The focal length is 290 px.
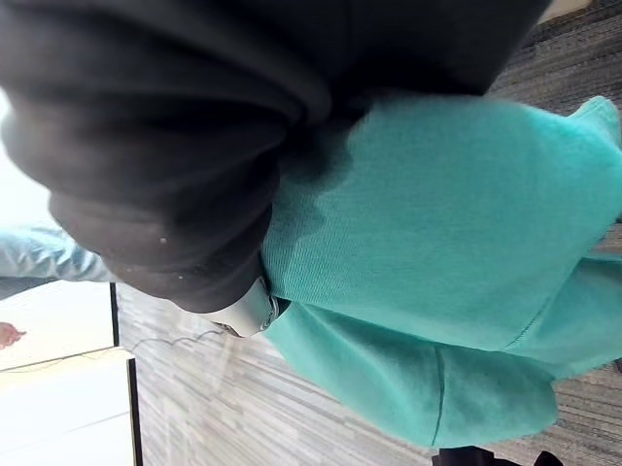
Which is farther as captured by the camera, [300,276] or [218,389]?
[218,389]

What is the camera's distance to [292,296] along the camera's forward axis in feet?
0.29

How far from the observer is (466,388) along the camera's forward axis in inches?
4.86

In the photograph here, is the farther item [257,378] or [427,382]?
[257,378]

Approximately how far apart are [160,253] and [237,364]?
1215 millimetres

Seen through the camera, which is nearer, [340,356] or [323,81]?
[323,81]

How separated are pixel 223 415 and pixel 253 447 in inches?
9.03

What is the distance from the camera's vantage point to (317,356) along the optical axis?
12.3cm

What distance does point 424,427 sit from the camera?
0.400 ft

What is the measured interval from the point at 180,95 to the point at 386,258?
0.194 feet

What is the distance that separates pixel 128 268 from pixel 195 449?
1875 mm

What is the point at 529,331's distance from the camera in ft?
0.33

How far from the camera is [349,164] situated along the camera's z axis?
67mm

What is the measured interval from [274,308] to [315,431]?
3.097ft

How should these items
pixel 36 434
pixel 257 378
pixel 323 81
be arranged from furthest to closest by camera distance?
1. pixel 36 434
2. pixel 257 378
3. pixel 323 81

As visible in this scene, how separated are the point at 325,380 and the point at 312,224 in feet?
0.28

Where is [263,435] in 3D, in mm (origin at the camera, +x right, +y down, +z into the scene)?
(-148, 681, 1055)

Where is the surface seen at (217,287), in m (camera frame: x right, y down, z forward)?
(-0.021, 0.010, 0.069)

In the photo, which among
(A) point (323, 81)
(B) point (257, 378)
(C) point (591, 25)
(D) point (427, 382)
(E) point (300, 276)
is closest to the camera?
(A) point (323, 81)

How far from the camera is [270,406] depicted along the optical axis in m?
1.01

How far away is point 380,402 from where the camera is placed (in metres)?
0.13

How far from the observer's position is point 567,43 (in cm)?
46.3

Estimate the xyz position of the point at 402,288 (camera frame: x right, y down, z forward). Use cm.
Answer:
(2.8, 1.2, 8.4)
